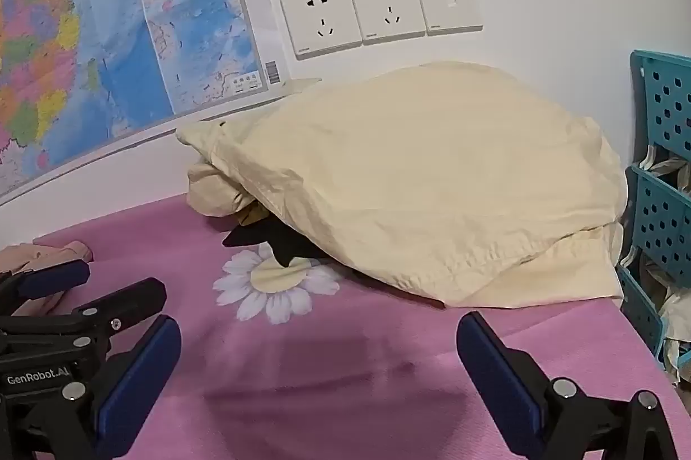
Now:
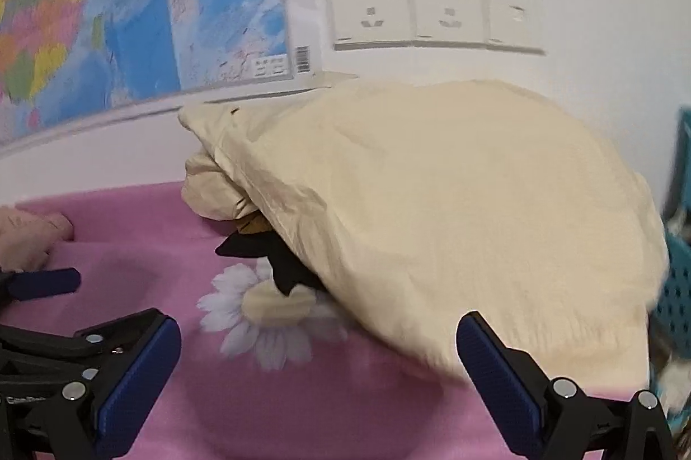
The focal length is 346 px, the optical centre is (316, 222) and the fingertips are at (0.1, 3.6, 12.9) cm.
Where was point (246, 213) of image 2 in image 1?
[244, 206]
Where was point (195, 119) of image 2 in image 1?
[191, 134]
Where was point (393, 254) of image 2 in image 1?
[362, 208]
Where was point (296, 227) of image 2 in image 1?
[283, 202]
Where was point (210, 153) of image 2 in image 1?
[207, 160]
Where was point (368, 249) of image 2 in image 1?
[341, 208]
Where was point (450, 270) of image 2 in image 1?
[414, 216]
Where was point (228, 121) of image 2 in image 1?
[218, 131]
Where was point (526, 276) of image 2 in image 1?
[479, 212]
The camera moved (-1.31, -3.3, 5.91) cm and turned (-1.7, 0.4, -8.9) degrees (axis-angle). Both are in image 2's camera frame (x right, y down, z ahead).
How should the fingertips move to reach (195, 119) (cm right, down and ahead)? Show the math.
Match in image 1: (191, 134)
Lens distortion: too large to triangulate
Depth by eye: about 28.4 cm
Right of the camera: about -10.8 cm
Down from the camera: about -9.2 cm
From the fingertips = (right, down, depth) - fingertips = (-10.8, -9.2, 28.4) - (0.1, 3.6, 12.9) = (-10.9, -12.8, 15.5) cm
Would closing now pinch that exact spot? no
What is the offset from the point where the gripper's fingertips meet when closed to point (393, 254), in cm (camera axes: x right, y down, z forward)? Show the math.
Match in image 1: (362, 208)
Lens distortion: small
Without the rotation = (362, 208) rotated by (1.7, -0.4, 8.9) degrees = (362, 205)
Parallax in y = 205 - 254 = -49 px
Pixels from centre = 205 - 222 = -17 px
Depth = (focal length * move down - pixels from centre * move ahead) / parallax = (346 * (-3.3) - (-17) * 5.91) / (-49) = (-1141.8 - (-100.47)) / (-49) = -1041.33 / (-49) = 21.3 cm
Right of the camera = (x - centre x) * depth / focal length = (393 - 316) * 21.3 / 346 = 4.7 cm
Down from the camera = (y - centre y) * depth / focal length = (254 - 222) * 21.3 / 346 = 2.0 cm
From the fingertips = (right, down, depth) - fingertips = (4.7, 2.0, 21.3) - (0.1, 3.6, 12.9) = (4.6, -1.6, 8.4) cm
Would closing now pinch that exact spot? no
